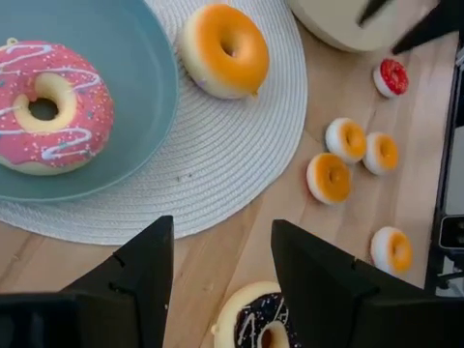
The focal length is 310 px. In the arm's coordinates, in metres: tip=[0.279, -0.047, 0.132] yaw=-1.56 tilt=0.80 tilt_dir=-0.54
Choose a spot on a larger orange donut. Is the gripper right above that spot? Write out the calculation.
Larger orange donut: pixel (222, 48)
Where the gripper would land: (125, 254)
Error right in the image ≈ 0.064 m
Error up in the image ≈ 0.174 m
Image right, in the arm's axes = (cos(yaw), sin(yaw)) = (cos(-1.56), sin(-1.56)) = (0.011, -1.000)
Image up, in the arm's axes = (-sin(yaw), cos(yaw)) = (1.000, 0.011)
Move = error right × image right + error up × image up = 0.064 × (0.011, -1.000) + 0.174 × (1.000, 0.011) = (0.175, -0.062) m
New position = tip + move = (0.279, -0.047) + (0.175, -0.062) = (0.454, -0.109) m
Distance to move = √(0.175² + (-0.062)²) = 0.186 m
Lined up (within 0.02 m)? 0.186 ≥ 0.02, so no
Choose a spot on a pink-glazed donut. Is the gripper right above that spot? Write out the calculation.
Pink-glazed donut: pixel (41, 94)
Where the gripper would land: (125, 254)
Error right in the image ≈ -0.068 m
Error up in the image ≈ 0.094 m
Image right, in the arm's axes = (cos(yaw), sin(yaw)) = (cos(-1.56), sin(-1.56)) = (0.011, -1.000)
Image up, in the arm's axes = (-sin(yaw), cos(yaw)) = (1.000, 0.011)
Move = error right × image right + error up × image up = -0.068 × (0.011, -1.000) + 0.094 × (1.000, 0.011) = (0.093, 0.069) m
New position = tip + move = (0.279, -0.047) + (0.093, 0.069) = (0.372, 0.022) m
Distance to move = √(0.093² + 0.069²) = 0.116 m
Lined up (within 0.02 m)? 0.116 ≥ 0.02, so no
